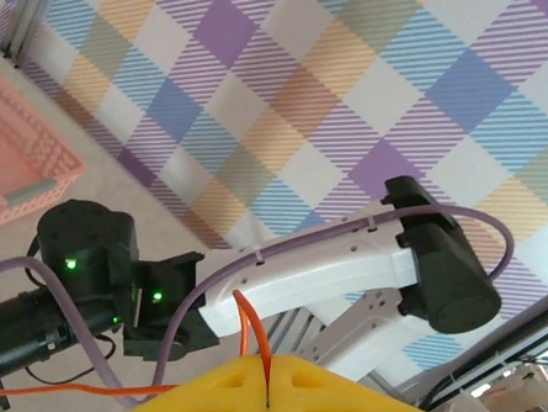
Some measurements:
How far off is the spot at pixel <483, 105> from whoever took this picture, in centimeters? Close to 69.7 centimeters.
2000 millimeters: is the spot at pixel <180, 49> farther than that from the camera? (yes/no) No
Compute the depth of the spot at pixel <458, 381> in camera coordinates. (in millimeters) The camera is 834 millimeters from the spot at pixel <458, 381>.
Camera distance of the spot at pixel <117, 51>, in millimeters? Estimated at 871 millimeters.
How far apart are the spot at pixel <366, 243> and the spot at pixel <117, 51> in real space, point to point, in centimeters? My estimate is 67.4 centimeters.
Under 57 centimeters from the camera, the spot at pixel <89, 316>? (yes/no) Yes
